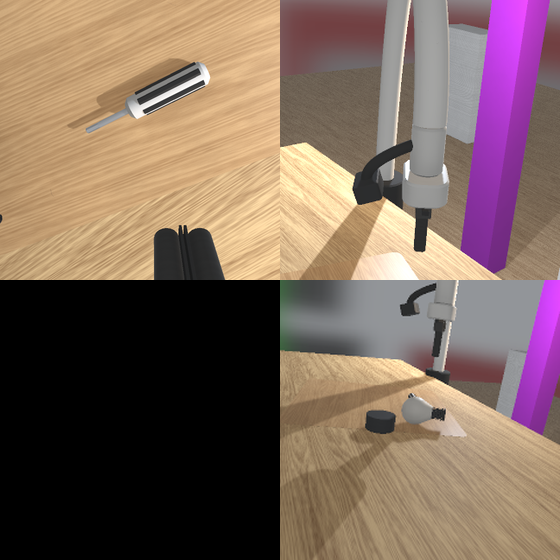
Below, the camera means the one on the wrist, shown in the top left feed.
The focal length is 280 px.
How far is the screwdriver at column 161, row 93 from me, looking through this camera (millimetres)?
179 mm
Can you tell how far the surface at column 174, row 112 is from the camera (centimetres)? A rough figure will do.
20 cm
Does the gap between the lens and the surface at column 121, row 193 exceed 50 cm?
no
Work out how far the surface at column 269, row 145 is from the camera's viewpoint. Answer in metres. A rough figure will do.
0.20 m
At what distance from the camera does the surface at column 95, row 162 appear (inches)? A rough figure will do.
9 in
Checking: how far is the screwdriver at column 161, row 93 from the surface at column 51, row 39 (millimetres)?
83 mm
